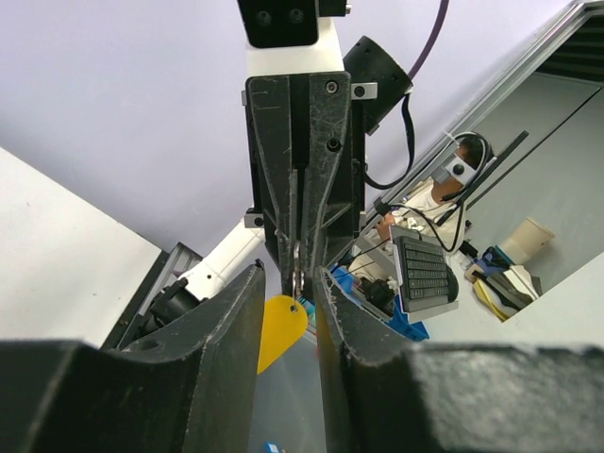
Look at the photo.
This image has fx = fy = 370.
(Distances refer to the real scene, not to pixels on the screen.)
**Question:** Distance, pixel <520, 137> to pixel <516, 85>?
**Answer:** 7.0 inches

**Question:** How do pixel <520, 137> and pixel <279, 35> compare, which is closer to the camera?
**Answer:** pixel <279, 35>

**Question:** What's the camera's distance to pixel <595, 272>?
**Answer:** 83.3 inches

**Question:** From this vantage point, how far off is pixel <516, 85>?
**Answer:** 27.7 inches

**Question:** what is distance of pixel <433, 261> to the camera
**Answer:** 33.6 inches

